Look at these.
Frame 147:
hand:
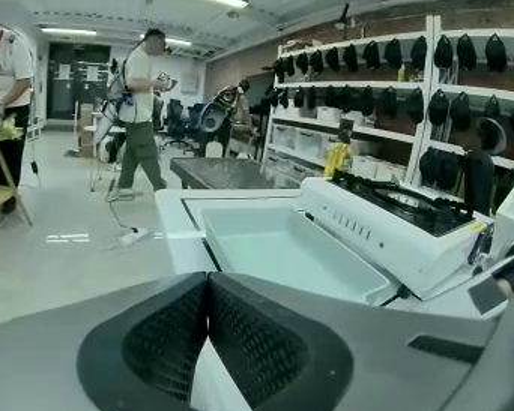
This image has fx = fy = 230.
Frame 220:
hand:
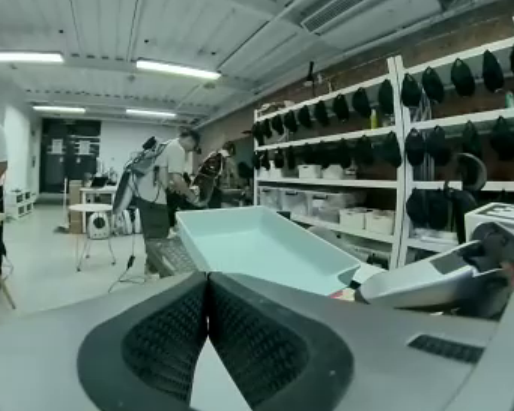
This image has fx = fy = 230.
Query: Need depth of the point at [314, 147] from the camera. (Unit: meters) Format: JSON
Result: {"answer_m": 2.44}
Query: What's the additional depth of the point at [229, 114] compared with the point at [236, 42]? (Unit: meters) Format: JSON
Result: {"answer_m": 2.31}
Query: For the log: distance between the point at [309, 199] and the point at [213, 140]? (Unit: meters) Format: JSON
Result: {"answer_m": 3.69}
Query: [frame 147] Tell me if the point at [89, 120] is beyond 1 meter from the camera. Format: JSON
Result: {"answer": true}
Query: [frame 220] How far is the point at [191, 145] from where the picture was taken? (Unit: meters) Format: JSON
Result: {"answer_m": 2.16}
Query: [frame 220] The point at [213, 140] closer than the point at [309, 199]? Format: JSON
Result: {"answer": false}
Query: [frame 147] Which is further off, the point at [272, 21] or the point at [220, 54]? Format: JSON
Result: {"answer": "point at [220, 54]"}
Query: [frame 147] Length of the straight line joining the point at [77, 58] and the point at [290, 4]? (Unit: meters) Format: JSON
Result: {"answer_m": 4.74}
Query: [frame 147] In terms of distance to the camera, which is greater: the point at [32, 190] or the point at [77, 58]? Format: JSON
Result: {"answer": "point at [77, 58]"}
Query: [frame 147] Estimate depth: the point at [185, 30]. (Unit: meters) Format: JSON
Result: {"answer_m": 4.03}
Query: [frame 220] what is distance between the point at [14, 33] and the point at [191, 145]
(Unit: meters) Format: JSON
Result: {"answer_m": 3.11}
